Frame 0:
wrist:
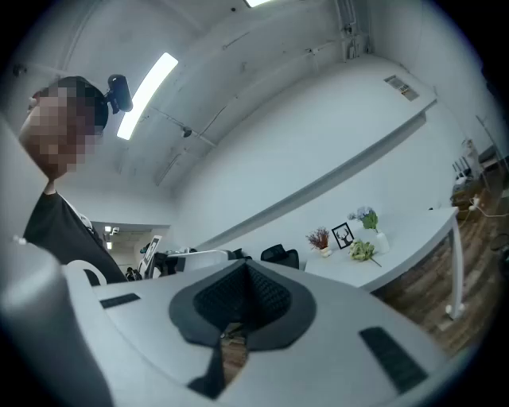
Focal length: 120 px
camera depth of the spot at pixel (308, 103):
1.31 meters
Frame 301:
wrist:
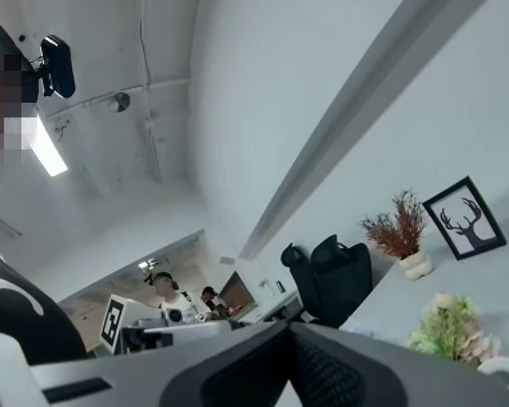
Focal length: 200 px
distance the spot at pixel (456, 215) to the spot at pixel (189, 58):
2.29 meters
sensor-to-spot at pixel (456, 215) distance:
0.36 meters
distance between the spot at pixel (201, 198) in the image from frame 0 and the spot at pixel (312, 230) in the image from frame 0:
1.88 meters
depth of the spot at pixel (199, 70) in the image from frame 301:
1.67 meters
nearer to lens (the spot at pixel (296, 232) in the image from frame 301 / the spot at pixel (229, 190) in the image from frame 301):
the spot at pixel (296, 232) in the image from frame 301
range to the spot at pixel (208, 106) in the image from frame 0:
1.58 meters
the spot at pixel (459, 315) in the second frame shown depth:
0.16 meters
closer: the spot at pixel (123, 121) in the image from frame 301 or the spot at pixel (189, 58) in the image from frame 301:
the spot at pixel (189, 58) in the image from frame 301
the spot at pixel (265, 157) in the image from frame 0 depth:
1.57 meters
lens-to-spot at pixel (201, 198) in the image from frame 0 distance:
2.13 meters
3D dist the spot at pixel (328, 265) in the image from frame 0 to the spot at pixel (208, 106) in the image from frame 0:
2.52 meters
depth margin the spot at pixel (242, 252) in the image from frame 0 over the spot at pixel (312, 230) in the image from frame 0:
0.44 meters
